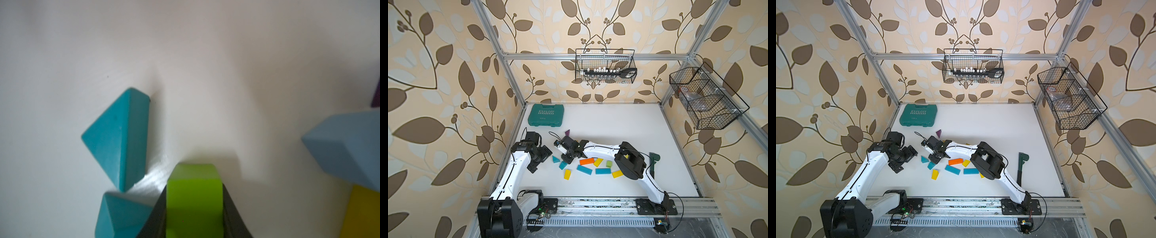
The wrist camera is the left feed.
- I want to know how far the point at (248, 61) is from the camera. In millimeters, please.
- I'd say 103 mm.
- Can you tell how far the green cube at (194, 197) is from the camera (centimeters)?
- Estimated at 7.3 cm.
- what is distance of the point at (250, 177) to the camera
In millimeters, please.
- Roughly 98 mm.
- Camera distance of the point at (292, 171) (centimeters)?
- Somewhere near 9.7 cm.
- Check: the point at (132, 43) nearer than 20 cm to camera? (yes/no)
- yes
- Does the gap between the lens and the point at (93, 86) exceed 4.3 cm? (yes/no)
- yes
